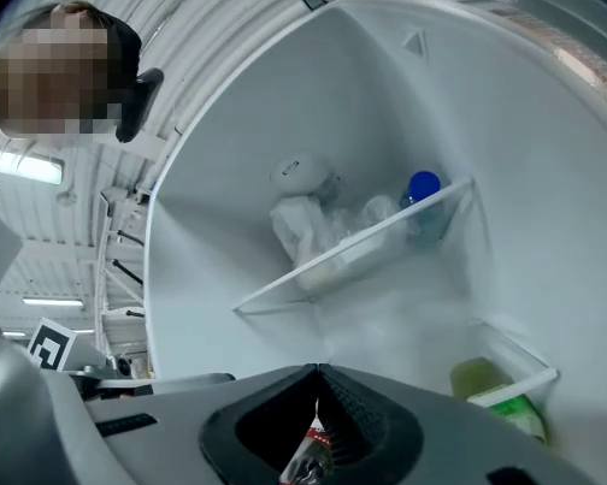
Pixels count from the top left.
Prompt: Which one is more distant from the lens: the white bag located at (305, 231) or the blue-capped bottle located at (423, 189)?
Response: I'd go with the white bag.

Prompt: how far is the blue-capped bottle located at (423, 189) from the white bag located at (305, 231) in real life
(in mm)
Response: Roughly 228 millimetres in a straight line.

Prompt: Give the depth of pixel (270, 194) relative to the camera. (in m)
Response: Looks like 0.374 metres.

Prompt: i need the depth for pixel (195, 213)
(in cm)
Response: 35.2 centimetres from the camera.

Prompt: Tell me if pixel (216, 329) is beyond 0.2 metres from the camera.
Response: yes

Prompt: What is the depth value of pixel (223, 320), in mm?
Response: Approximately 305 millimetres.

